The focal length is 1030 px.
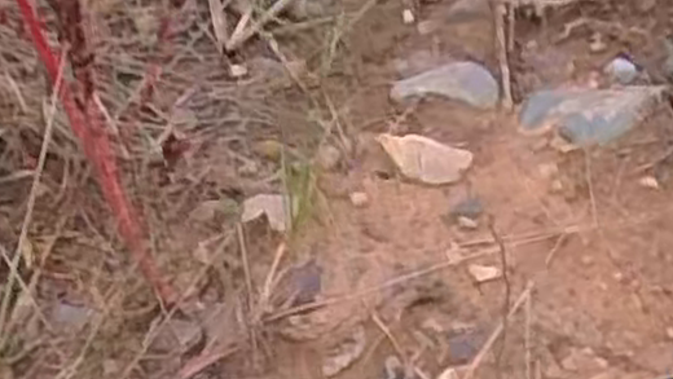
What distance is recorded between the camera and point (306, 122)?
903 millimetres

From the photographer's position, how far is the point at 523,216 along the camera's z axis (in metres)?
0.808

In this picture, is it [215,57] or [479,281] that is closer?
[479,281]

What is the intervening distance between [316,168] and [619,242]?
0.249 metres

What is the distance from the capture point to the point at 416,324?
74.1 cm

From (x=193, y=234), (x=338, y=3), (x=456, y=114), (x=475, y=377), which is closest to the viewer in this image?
(x=475, y=377)

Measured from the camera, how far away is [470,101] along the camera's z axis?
91.9 centimetres

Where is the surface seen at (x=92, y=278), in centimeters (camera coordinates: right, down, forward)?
(-18.4, 6.7, 77.0)

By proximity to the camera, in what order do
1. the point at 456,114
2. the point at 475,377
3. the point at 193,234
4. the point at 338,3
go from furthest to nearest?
the point at 338,3 → the point at 456,114 → the point at 193,234 → the point at 475,377

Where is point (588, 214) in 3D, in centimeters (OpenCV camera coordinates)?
(19.7, 1.9, 80.8)

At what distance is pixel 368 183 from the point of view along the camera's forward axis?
0.849m

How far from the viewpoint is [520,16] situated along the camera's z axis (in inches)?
38.51

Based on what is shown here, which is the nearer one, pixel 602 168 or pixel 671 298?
pixel 671 298

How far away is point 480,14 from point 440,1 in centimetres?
4.5

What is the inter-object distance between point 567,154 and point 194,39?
372mm

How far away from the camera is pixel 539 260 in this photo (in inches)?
30.48

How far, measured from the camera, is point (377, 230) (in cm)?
80.9

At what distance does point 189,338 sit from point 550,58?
1.477ft

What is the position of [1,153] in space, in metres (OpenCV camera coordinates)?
(-0.282, -0.031, 0.858)

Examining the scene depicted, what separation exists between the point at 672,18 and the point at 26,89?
621 millimetres

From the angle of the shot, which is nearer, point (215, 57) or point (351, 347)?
point (351, 347)

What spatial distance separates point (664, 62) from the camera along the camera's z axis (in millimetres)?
980

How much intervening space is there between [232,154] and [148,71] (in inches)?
4.92
